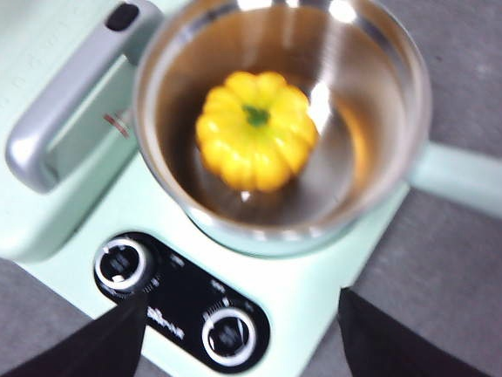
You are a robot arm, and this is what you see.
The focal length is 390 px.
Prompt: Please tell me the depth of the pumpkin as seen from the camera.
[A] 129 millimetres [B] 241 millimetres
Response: B

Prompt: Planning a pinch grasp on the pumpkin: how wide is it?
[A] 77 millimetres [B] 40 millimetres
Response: A

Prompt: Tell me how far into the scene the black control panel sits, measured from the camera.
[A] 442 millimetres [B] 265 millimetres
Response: B

